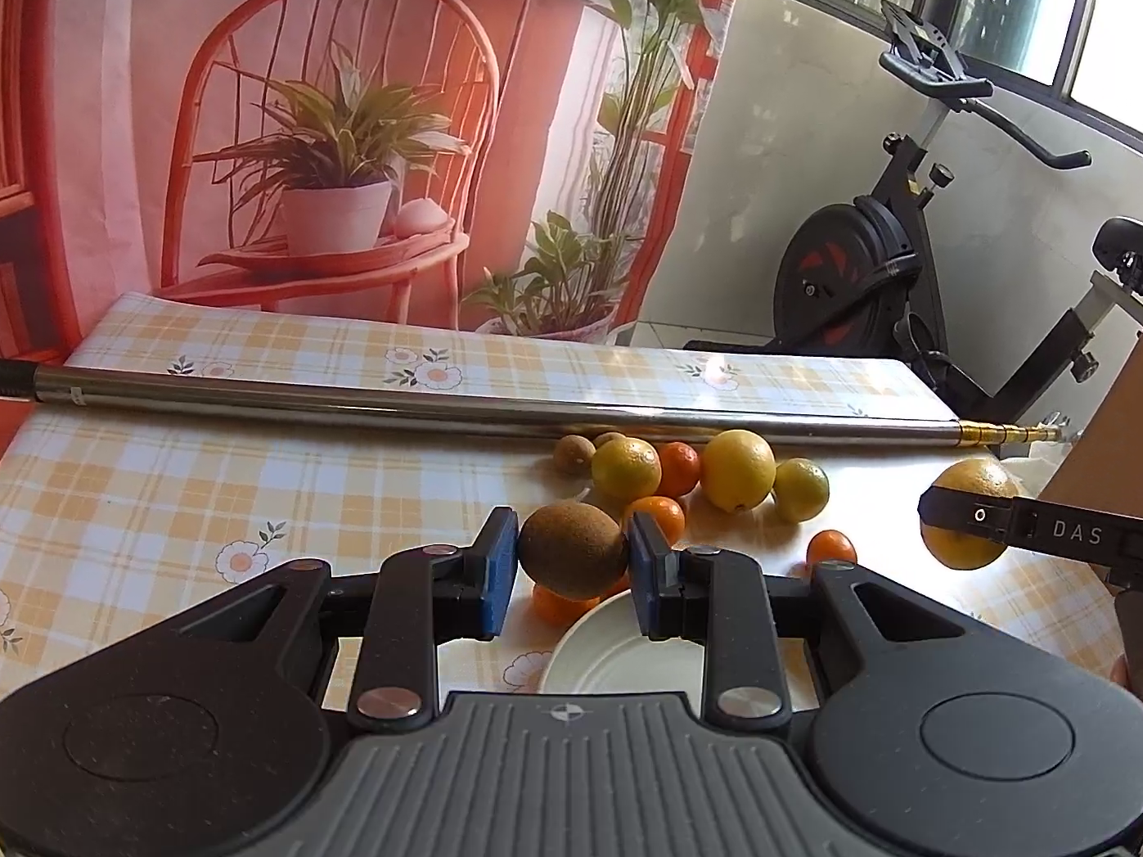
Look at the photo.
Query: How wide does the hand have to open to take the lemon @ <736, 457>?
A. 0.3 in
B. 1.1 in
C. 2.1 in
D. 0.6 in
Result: C.
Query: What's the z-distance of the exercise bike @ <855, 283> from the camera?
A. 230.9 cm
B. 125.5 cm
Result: B.
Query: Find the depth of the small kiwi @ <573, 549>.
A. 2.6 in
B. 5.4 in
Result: B.
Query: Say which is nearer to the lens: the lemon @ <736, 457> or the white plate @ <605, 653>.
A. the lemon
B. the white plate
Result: B.
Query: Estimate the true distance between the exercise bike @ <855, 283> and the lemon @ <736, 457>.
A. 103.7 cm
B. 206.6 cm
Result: A.
